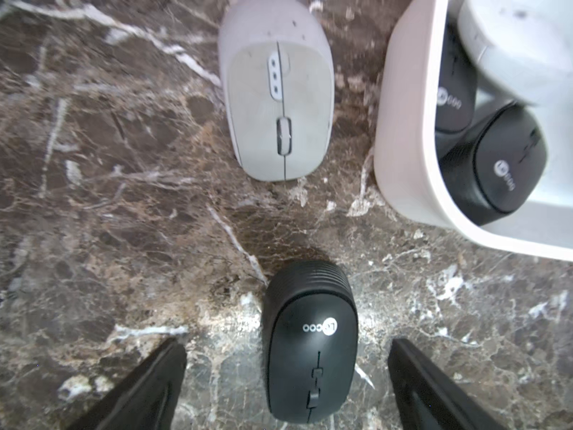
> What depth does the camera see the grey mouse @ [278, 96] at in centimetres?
12.5
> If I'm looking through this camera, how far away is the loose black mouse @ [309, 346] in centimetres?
13.6
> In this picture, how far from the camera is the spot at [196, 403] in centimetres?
15.4
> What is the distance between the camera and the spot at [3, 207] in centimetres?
13.3
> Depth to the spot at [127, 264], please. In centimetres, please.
14.5
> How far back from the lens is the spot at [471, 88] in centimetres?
15.9
